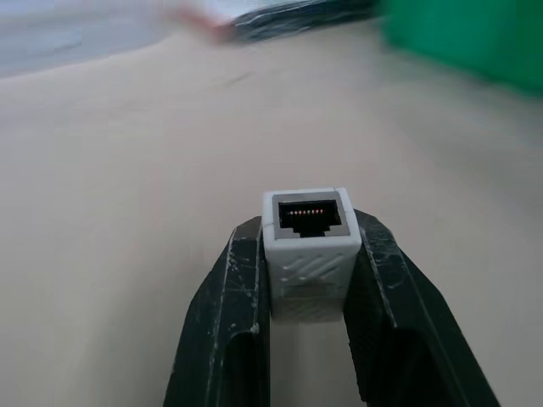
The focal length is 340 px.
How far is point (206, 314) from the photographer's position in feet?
0.198

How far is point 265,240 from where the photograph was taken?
7.1 cm

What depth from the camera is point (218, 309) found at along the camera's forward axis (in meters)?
0.060

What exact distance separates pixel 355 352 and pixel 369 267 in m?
0.019

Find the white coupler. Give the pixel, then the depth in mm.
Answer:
[307, 246], 69 mm

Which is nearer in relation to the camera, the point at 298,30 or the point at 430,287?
the point at 430,287

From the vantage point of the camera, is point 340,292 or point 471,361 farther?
point 340,292

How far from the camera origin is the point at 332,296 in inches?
3.02

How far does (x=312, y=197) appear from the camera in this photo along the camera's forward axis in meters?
0.079

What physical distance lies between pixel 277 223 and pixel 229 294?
20mm

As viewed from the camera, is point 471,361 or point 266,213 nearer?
point 471,361

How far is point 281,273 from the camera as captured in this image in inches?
2.88

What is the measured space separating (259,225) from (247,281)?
0.019 metres

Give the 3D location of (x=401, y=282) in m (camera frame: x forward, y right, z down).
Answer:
(0.062, 0.024, 0.015)

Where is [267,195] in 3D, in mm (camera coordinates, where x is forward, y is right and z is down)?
(83, -1, -2)

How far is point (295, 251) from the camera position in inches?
2.73

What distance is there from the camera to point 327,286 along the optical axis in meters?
0.075
